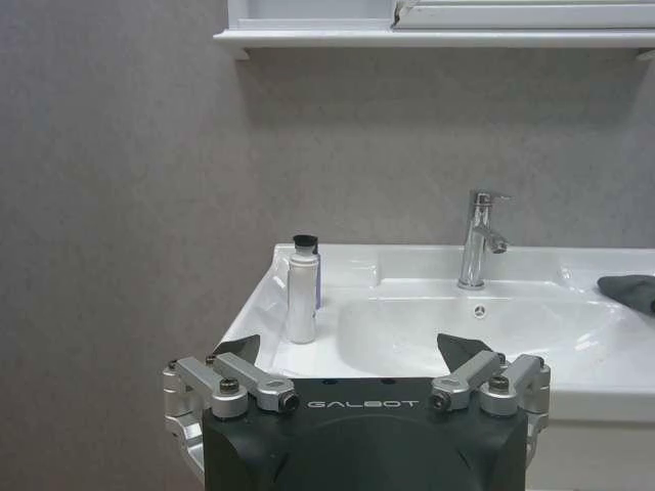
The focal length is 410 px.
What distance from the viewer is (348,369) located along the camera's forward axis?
489 millimetres

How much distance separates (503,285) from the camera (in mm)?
790

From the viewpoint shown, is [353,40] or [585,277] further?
[585,277]

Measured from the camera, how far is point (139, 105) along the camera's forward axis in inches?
30.93

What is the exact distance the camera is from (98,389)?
93.8 centimetres

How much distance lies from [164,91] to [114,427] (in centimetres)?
79.1

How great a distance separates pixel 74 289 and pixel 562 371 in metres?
1.00

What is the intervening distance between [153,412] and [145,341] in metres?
0.19

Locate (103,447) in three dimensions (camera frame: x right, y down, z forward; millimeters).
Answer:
(-561, 490, 979)

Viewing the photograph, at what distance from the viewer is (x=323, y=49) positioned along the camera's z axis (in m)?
0.75

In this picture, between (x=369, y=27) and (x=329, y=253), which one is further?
(x=329, y=253)

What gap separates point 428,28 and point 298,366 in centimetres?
55.6

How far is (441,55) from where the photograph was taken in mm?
744

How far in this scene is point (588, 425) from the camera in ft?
1.31

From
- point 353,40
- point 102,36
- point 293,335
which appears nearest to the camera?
point 293,335

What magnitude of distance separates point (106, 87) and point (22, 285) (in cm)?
48.2

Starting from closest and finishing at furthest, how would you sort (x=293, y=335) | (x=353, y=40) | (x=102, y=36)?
(x=293, y=335) < (x=353, y=40) < (x=102, y=36)

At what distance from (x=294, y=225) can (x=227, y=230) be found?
141 mm

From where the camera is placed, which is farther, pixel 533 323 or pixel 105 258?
pixel 105 258

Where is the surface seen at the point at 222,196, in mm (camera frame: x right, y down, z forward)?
(-221, -109, 822)

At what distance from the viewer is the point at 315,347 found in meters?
0.54

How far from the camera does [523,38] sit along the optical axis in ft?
2.07

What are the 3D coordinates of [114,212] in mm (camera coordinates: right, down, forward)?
(-455, -79, 837)
